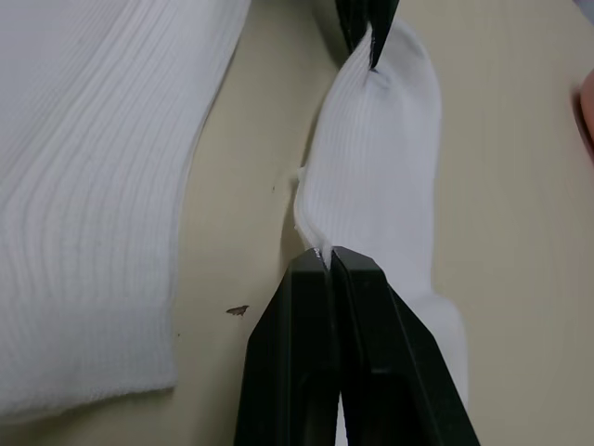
Prompt: Distance between the point at 263,72 and the point at 91,216 please
In cm, please. Number only.
Response: 8.9

Prompt: Measure how much further back the point at 304,37 is relative to the point at 263,72. In cm, please. Number only.
Response: 2.2

Prompt: Compute the depth of the point at 55,309 in camera coordinates. In cm, please. Number only.
Response: 7.7

Prompt: quick q: the point at 329,212 farther from cam than the point at 402,303? Answer yes or no.
Response: yes

Prompt: What's the depth of the point at 440,384 in this frame in cm? Number only.
Response: 5.8

Prompt: In the actual world, the point at 402,303 is how far from the point at 304,37 in cm? Number only.
Response: 13.9

